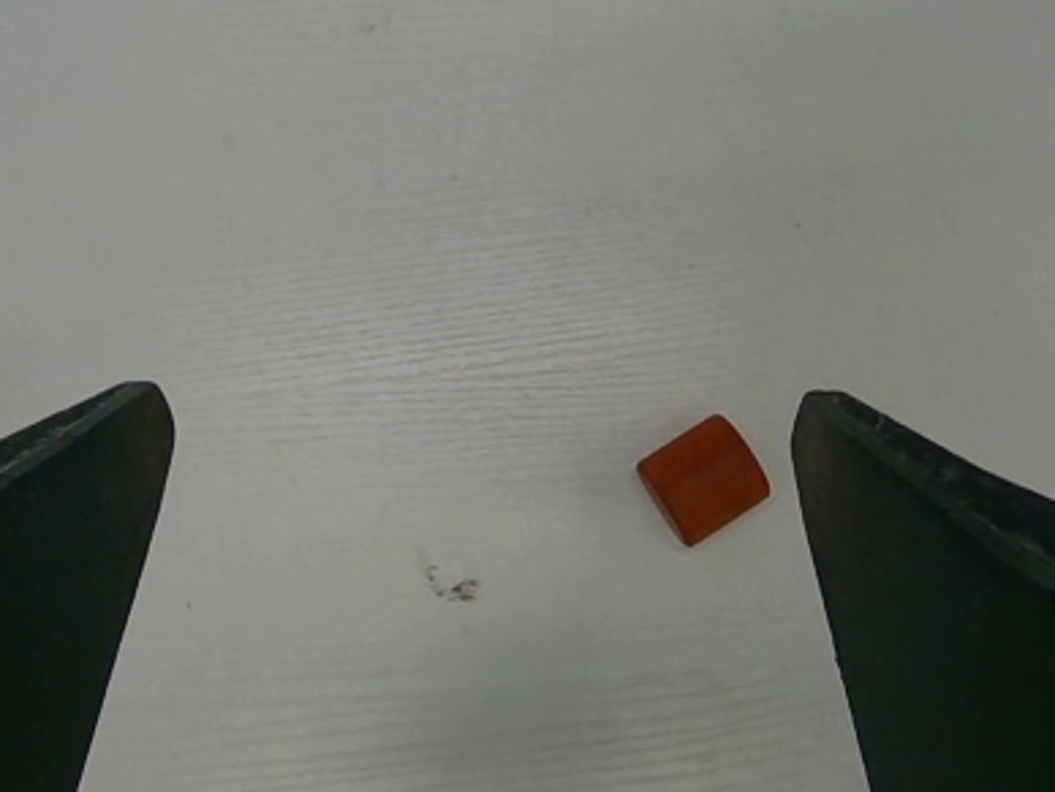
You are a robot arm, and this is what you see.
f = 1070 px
would the small red-orange block at [702, 477] be more than 1.7cm across
Return a boolean.
=> True
Could you estimate how far the small red-orange block at [702, 477] is from the camera? Use cm.
=> 30.8cm.
